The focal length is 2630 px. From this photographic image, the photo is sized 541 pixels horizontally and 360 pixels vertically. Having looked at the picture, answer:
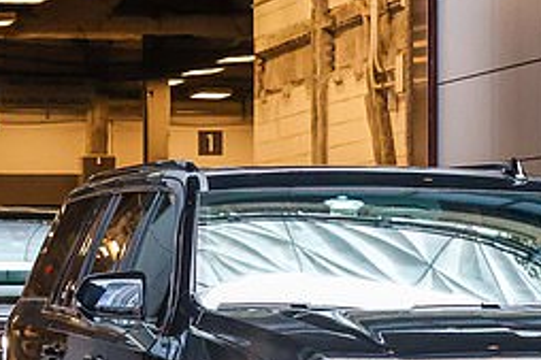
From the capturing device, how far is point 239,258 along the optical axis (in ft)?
31.5

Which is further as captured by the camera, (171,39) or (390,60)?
(171,39)

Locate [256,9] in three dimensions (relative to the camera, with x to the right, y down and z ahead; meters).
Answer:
(-0.15, -1.82, 28.16)

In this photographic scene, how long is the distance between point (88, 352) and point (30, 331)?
126cm

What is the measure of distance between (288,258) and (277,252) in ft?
0.18

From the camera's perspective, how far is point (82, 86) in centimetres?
4554

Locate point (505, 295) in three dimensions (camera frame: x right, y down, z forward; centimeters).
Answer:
(86, 42, 956)

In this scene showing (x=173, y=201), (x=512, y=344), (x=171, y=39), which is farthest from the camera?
(x=171, y=39)

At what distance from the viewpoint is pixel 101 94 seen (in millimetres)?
45902

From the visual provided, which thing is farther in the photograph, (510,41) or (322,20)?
(322,20)

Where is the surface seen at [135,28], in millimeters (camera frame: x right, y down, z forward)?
(-1937, -2166, 37863)

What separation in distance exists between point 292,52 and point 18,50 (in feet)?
57.3

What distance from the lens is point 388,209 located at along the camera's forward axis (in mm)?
9892

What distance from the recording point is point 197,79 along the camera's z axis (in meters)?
44.3

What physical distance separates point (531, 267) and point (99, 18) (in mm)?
27995

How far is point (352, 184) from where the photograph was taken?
10030mm

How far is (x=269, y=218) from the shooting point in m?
9.79

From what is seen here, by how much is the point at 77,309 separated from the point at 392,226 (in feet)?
5.51

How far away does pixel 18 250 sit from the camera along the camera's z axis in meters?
19.8

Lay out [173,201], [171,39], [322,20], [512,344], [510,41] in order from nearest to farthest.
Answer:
1. [512,344]
2. [173,201]
3. [510,41]
4. [322,20]
5. [171,39]

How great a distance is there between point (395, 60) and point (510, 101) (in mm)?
2836

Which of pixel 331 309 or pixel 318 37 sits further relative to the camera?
pixel 318 37

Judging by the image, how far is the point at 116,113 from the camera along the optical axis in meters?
47.2
